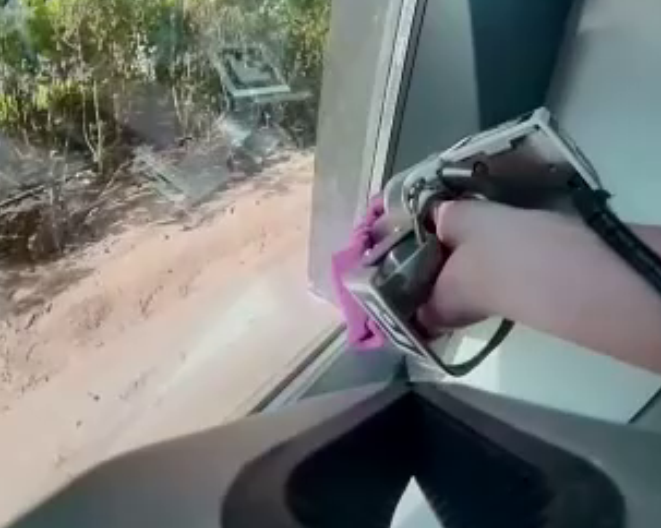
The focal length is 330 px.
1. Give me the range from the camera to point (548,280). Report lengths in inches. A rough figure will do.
5 in.
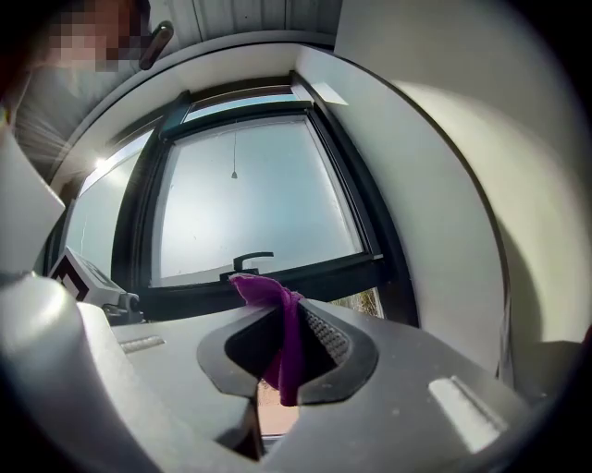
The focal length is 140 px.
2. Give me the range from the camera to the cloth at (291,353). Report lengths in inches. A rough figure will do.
4 in.
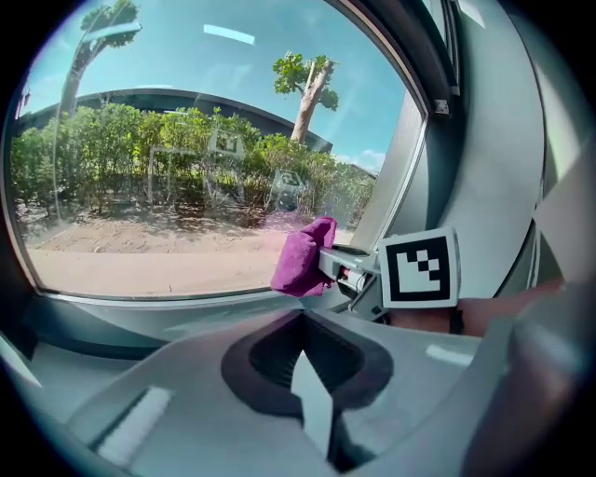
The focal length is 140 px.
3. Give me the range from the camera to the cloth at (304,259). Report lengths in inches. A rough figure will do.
8 in.
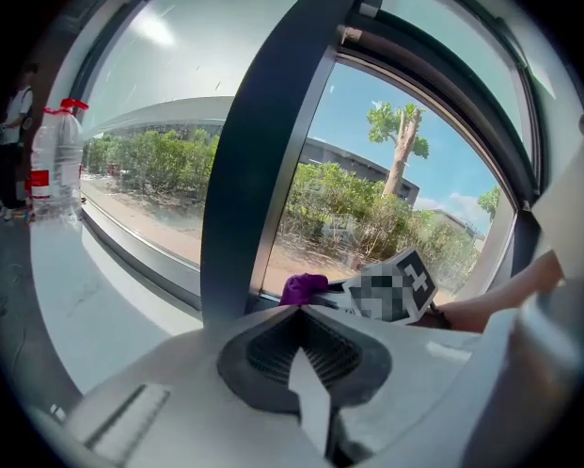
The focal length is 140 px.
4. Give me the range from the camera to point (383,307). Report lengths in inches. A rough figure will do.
5 in.
